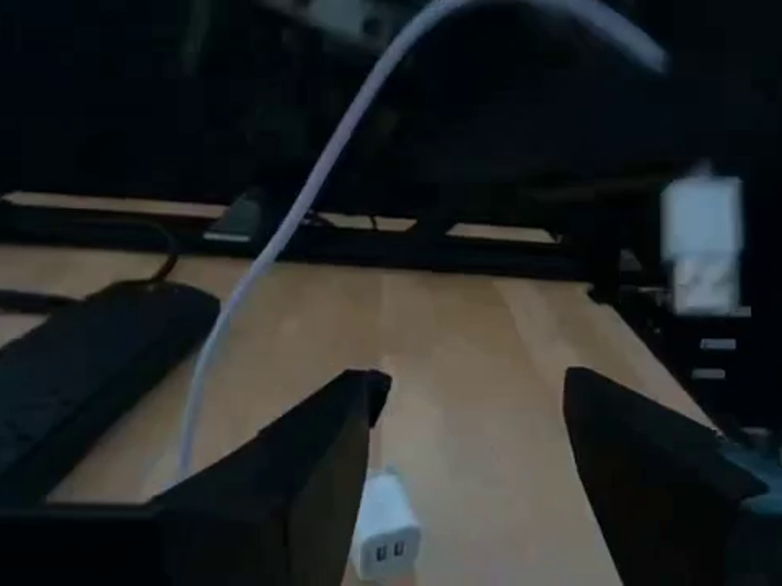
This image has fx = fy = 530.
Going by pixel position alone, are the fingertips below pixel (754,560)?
no
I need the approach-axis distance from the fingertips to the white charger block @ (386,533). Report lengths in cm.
9.4 centimetres
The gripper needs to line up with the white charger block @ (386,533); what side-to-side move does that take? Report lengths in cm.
2.4 centimetres to the left
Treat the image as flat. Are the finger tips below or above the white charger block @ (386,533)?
above
